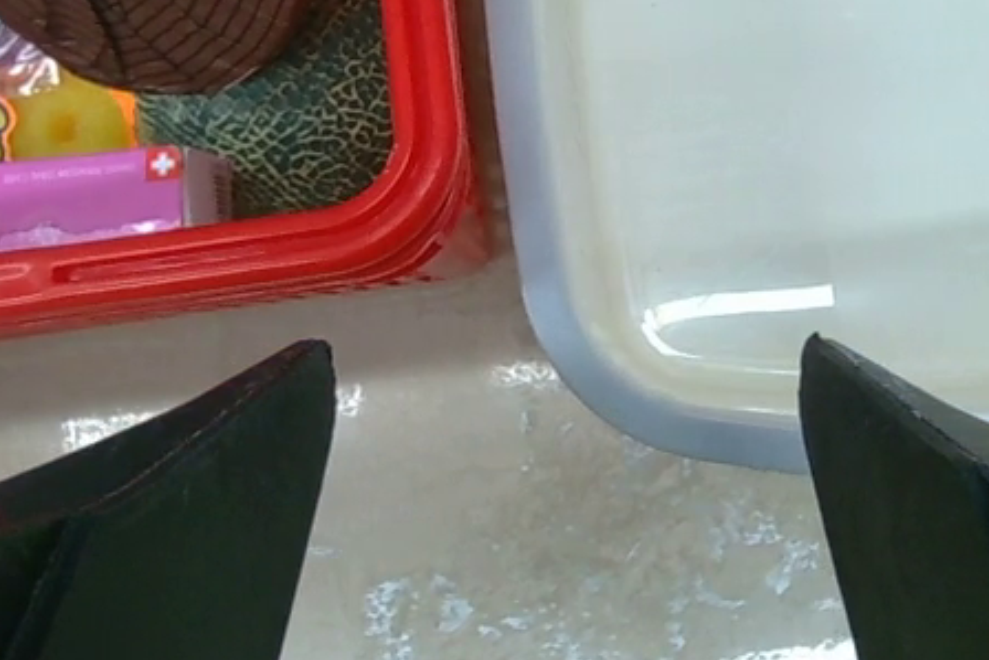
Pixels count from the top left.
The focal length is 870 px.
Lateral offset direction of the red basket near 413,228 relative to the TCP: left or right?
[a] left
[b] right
a

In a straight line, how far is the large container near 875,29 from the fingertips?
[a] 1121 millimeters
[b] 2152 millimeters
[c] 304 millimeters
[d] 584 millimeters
c

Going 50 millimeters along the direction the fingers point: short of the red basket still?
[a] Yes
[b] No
b

